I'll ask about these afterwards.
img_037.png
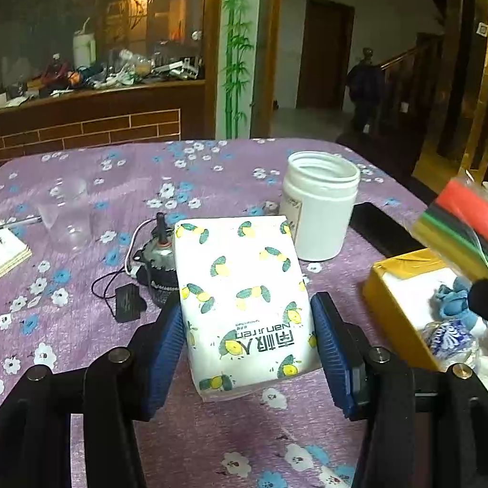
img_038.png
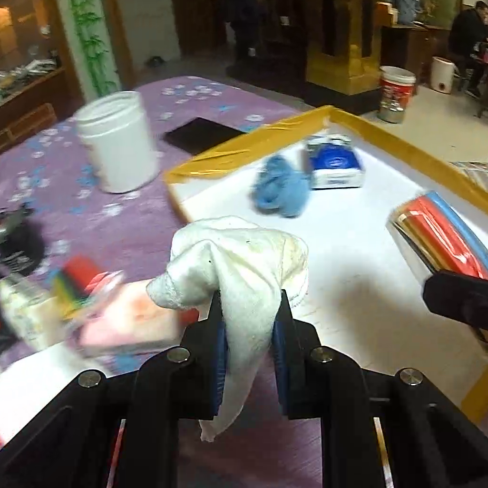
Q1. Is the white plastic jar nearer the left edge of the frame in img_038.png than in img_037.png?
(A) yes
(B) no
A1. A

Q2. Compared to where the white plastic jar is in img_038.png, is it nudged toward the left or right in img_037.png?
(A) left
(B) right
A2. B

